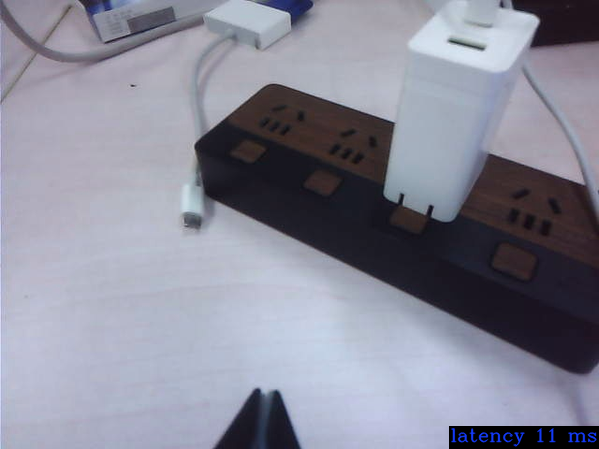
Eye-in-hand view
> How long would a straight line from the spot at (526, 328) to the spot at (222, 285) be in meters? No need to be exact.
0.13 metres
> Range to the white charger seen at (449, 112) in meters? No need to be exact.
0.14 metres
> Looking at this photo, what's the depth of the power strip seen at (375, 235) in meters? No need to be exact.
0.18 metres
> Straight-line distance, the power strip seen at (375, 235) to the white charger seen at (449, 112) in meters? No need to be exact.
0.06 metres
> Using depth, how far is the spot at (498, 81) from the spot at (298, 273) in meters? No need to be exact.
0.11 metres
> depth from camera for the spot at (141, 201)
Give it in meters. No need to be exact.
0.23 metres
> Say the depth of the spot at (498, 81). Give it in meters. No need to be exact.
0.13 metres
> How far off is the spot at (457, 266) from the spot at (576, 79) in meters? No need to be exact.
0.22 metres
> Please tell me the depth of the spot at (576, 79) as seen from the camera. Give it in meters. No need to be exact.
0.29 metres
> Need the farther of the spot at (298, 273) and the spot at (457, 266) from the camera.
The spot at (298, 273)
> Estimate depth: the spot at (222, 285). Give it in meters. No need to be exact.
0.19 metres
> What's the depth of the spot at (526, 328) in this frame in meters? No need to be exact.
0.16 metres
